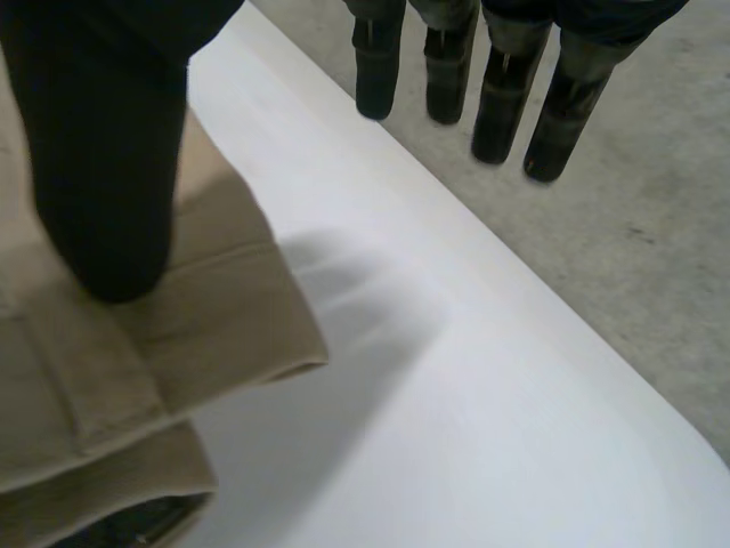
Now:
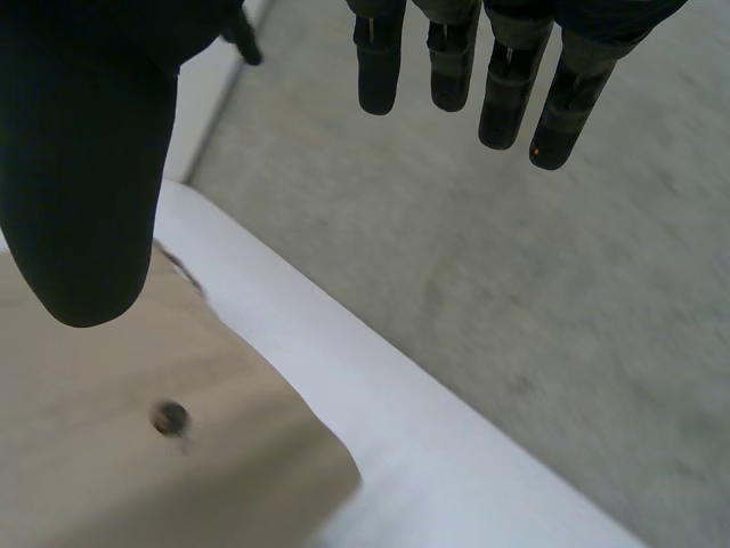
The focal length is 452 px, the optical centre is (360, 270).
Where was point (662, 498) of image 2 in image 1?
[601, 262]
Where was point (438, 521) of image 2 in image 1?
[332, 202]
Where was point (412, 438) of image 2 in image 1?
[327, 143]
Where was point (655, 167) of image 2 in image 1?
out of view
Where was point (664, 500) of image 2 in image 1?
[603, 264]
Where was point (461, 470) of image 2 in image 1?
[382, 188]
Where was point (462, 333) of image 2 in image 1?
[419, 69]
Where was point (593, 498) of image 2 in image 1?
[530, 261]
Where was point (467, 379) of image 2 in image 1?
[416, 127]
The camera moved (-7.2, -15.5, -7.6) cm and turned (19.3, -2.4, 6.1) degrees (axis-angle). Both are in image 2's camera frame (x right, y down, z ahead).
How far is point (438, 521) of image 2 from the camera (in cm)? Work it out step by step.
Same point in image 1: (332, 202)
Lens distortion: small
Without the rotation = (332, 202) rotated by (-19.3, 2.4, -6.1) degrees = (352, 358)
Disparity in y = 358 - 521 = -163 px
Pixels from centre = 358 - 270 = 88 px
Depth = (focal length × move down - pixels from centre × move ahead) / disparity = (452 × (-15.5) - 88 × (-7.6)) / (-163) = (-7006 - (-668.8)) / (-163) = -6337.2 / (-163) = 38.9 cm
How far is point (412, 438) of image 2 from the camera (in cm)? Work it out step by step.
Same point in image 1: (327, 143)
Lens distortion: small
Without the rotation = (327, 143) rotated by (-19.3, 2.4, -6.1) degrees = (342, 301)
Disparity in y = 301 - 438 = -137 px
Pixels from centre = 301 - 270 = 31 px
Depth = (focal length × move down - pixels from centre × move ahead) / disparity = (452 × (-15.5) - 31 × (-7.6)) / (-137) = (-7006 - (-235.6)) / (-137) = -6770.4 / (-137) = 49.4 cm
